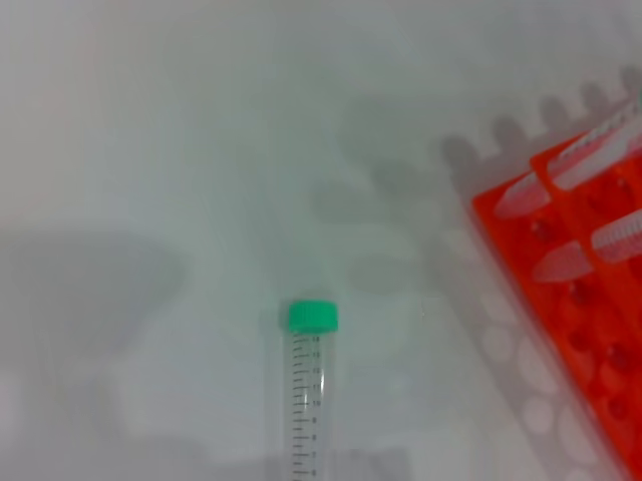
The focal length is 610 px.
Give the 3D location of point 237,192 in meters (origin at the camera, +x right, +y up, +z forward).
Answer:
(-0.035, 0.023, 0.277)

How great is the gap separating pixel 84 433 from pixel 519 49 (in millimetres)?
310

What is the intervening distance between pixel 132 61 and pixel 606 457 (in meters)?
0.292

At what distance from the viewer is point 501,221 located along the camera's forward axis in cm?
30.8

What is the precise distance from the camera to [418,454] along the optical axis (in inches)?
10.50

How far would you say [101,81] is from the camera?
271 millimetres

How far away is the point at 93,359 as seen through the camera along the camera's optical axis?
234 mm

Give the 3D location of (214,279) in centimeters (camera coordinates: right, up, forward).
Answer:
(-4.3, -1.5, 26.0)

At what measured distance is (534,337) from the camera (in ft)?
1.003

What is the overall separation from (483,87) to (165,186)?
190 mm

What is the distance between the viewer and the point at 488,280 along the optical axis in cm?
30.7

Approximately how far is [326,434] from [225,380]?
48 millimetres

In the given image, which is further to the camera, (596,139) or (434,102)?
(434,102)

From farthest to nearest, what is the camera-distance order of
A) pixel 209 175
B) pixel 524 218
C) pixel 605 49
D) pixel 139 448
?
pixel 605 49, pixel 524 218, pixel 209 175, pixel 139 448

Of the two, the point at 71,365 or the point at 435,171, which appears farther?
the point at 435,171

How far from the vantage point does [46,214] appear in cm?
24.5

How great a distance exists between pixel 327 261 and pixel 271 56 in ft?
0.354

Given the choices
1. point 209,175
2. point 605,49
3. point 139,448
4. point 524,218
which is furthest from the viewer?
point 605,49

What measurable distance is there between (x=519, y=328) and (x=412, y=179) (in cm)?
9.1

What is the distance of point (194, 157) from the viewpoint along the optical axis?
275 millimetres

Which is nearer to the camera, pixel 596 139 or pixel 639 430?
pixel 596 139

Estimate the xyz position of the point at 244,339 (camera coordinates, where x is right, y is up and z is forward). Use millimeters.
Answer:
(-29, -40, 256)

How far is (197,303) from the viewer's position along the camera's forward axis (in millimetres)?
254
